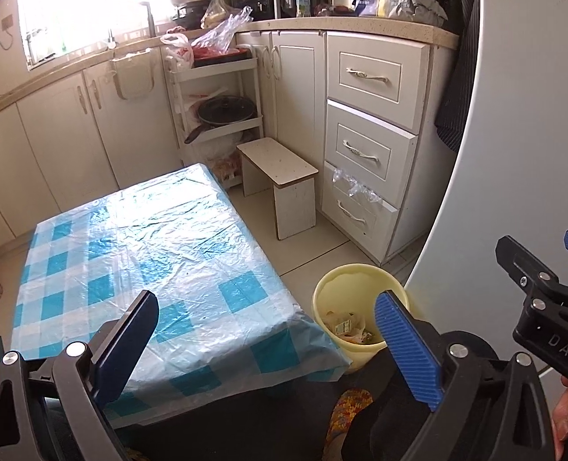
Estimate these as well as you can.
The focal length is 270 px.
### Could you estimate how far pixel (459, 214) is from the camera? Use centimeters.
39.5 cm

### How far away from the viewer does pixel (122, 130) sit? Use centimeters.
102.8 cm

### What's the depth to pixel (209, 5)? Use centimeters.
99.3 cm

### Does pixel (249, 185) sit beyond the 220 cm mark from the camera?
No

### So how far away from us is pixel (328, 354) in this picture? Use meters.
0.330 m

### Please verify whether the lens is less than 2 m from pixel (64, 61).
Yes

